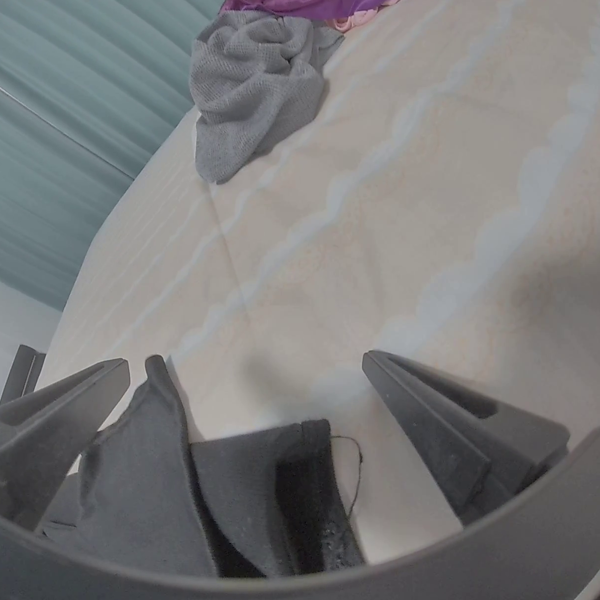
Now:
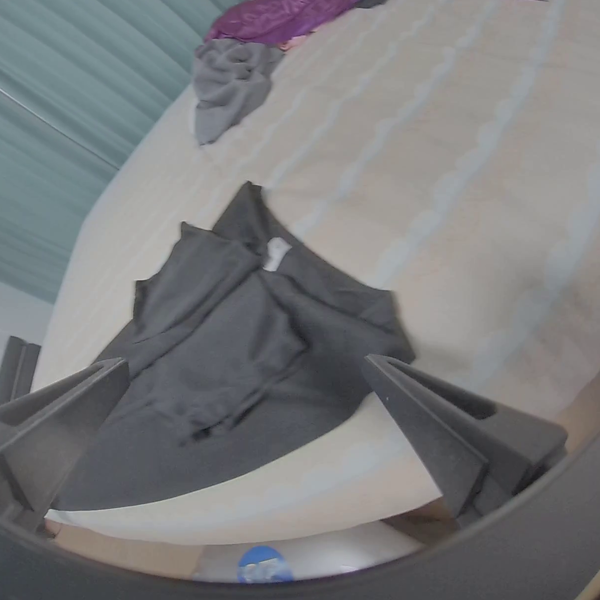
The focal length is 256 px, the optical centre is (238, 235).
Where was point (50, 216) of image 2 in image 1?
[61, 226]
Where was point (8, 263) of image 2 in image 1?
[20, 270]
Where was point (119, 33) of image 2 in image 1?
[132, 29]
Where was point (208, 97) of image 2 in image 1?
[214, 106]
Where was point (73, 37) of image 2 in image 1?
[82, 34]
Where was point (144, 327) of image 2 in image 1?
[94, 512]
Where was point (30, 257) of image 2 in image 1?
[42, 266]
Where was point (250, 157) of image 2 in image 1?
[291, 251]
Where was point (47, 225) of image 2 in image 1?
[58, 235]
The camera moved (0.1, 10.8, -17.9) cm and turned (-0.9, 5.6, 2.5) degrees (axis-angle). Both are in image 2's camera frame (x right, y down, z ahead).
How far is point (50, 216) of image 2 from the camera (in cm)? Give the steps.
Match in image 1: (61, 226)
Lens distortion: too large to triangulate
Estimated depth ≈ 160.3 cm
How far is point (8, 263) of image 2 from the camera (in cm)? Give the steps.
Match in image 1: (20, 270)
Lens distortion: too large to triangulate
Estimated depth ≈ 170.3 cm
